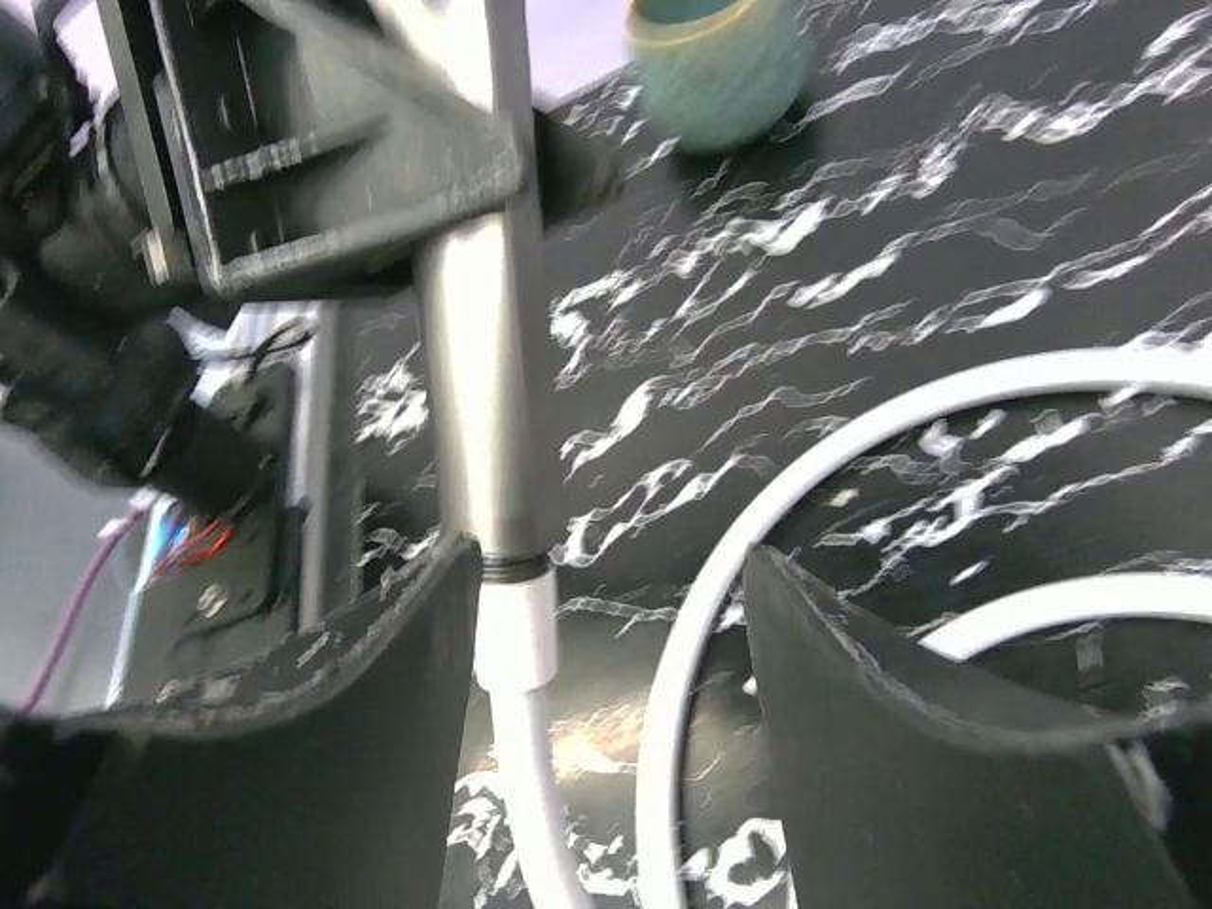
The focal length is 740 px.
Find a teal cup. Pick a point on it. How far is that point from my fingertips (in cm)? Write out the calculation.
Where the fingertips would meet: pixel (604, 559), depth ≈ 14.9 cm
Teal cup: pixel (722, 65), depth ≈ 41.4 cm
Ahead = object depth - fingertip depth = 41.4 - 14.9 = 26.5 cm
Right of the fingertips ≈ 6.3 cm
Down from the fingertips ≈ -24.3 cm
Total distance = sqrt(ahead^2 + right^2 + down^2) = sqrt(26.5^2 + 6.3^2 + (-24.3)^2) = 36.5 cm
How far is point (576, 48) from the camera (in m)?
0.580
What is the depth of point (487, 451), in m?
0.167
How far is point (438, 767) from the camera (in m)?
0.116
